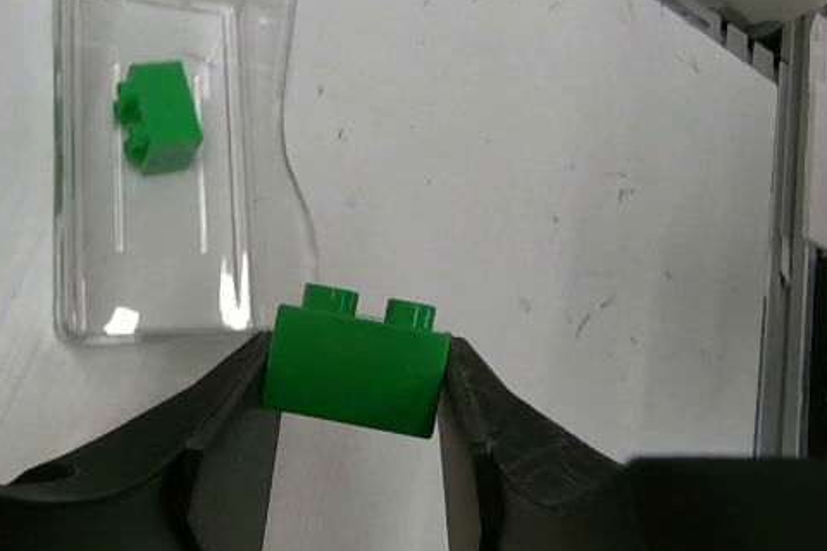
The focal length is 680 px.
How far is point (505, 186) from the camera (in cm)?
35.3
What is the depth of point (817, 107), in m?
0.495
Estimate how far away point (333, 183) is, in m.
0.308
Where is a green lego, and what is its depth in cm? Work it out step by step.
Pixel: (357, 364)
Edges: (273, 343), (442, 375)
Size in pixels = sqrt((442 - 273)^2 + (375 - 343)^2) = 172 px
True size: about 3.1 cm
Distance from the camera = focal length * true size / size in pixels = 680 * 3.1 / 172 = 12.3 cm
